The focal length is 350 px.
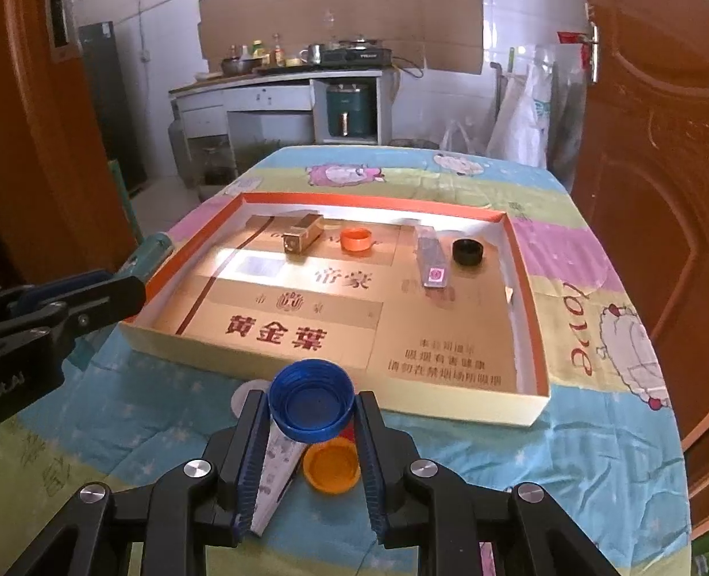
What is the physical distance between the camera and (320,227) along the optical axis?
1.180 feet

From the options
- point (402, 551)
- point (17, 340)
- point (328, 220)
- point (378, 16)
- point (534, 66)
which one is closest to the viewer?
point (17, 340)

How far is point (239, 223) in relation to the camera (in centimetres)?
38.8

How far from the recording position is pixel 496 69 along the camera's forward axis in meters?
1.629

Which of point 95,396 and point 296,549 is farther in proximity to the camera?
point 95,396

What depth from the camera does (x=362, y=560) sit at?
5.24 inches

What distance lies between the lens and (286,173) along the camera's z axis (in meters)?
0.539

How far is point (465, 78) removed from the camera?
5.590 ft

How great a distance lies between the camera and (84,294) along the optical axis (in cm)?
11.3

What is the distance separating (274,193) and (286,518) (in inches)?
13.02

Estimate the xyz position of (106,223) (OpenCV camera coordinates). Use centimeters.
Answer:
(-26.1, -7.3, 30.6)

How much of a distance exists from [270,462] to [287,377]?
77 mm

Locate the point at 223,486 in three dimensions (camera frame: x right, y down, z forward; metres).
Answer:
(-0.027, 0.042, 0.063)

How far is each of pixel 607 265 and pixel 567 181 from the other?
1.251 meters

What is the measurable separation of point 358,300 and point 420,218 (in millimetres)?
139

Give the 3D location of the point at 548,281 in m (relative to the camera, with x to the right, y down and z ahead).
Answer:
(0.187, -0.008, 0.305)

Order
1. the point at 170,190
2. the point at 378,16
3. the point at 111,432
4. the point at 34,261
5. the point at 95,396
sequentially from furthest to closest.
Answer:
1. the point at 170,190
2. the point at 378,16
3. the point at 34,261
4. the point at 95,396
5. the point at 111,432

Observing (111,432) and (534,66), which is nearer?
(111,432)

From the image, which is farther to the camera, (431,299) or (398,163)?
(398,163)

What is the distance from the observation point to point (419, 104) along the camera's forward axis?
73.04 inches

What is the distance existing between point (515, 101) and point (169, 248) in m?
1.520

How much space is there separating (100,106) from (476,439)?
2.891 metres

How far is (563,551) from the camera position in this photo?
0.147ft
